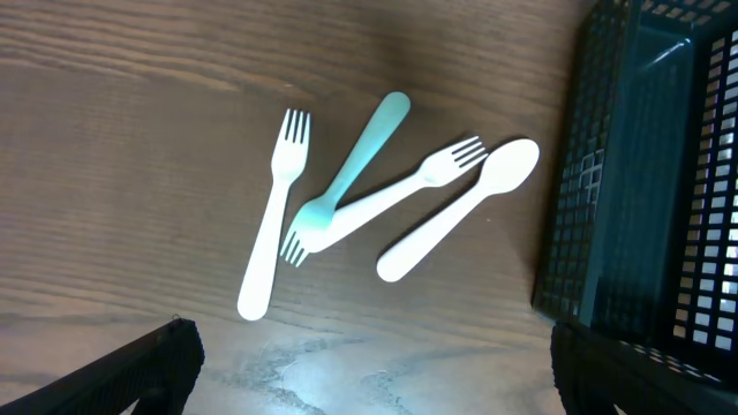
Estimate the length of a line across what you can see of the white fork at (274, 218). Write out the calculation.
True size ≈ 16.6 cm
Edges: (249, 319), (301, 111)
Size in the image = √((301 - 249)² + (319 - 111)²) = 214 px
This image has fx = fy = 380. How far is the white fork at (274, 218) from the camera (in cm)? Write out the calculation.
Distance from the camera = focal length · true size / size in the image = 380 · 16.6 / 214 = 29.5 cm
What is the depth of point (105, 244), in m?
0.28
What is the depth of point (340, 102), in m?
0.30
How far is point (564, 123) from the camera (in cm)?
31.1
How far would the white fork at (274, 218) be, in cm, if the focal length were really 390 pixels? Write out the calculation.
Distance from the camera = focal length · true size / size in the image = 390 · 16.6 / 214 = 30.3 cm
